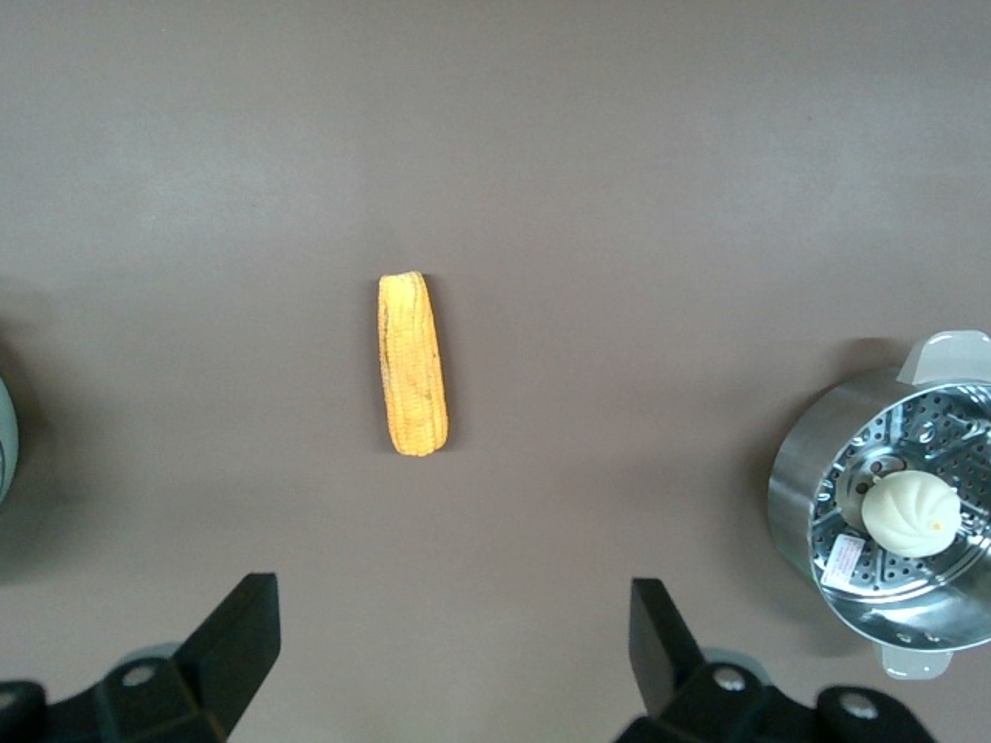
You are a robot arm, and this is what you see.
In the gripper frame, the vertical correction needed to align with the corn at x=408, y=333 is 5.4 cm up.
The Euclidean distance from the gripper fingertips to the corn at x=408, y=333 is 34.4 cm.
